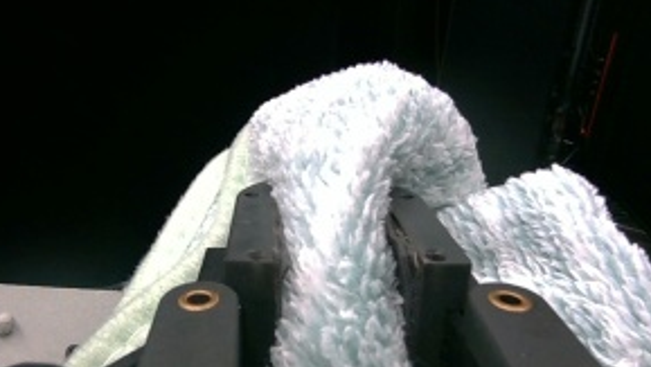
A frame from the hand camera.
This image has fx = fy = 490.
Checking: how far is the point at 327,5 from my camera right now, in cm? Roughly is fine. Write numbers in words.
one hundred fifty-four centimetres
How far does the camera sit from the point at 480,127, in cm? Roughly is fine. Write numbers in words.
one hundred seventy-five centimetres
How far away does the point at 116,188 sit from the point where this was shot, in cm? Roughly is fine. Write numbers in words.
one hundred twenty-three centimetres
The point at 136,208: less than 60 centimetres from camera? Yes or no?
no
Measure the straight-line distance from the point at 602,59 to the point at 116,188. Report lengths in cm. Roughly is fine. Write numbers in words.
one hundred eighty-eight centimetres
